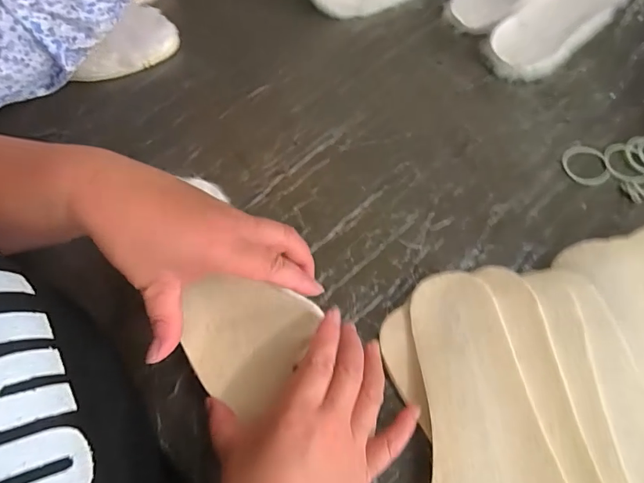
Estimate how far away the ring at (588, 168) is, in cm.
40.9
